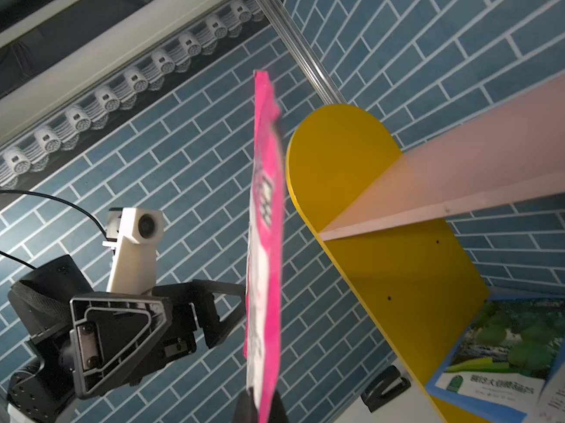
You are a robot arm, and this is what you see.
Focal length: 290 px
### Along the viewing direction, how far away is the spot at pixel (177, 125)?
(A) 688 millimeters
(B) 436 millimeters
(A) 688 millimeters

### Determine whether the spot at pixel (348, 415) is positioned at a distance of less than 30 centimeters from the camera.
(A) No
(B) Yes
(A) No

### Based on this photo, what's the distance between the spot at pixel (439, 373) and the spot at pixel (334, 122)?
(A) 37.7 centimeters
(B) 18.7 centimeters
(A) 37.7 centimeters

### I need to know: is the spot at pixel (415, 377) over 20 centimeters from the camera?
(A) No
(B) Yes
(B) Yes

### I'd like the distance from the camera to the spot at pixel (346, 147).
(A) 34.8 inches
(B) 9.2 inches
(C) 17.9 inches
(C) 17.9 inches

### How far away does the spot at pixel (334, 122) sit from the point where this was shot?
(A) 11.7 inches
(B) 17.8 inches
(B) 17.8 inches

